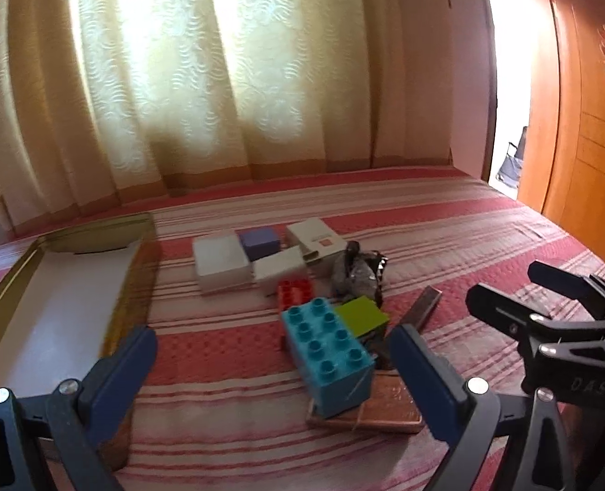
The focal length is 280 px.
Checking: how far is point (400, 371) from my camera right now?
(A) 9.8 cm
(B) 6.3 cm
(A)
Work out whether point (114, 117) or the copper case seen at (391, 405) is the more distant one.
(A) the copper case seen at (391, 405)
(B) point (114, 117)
(B)
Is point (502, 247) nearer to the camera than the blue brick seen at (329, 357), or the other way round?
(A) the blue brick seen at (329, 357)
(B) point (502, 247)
(A)
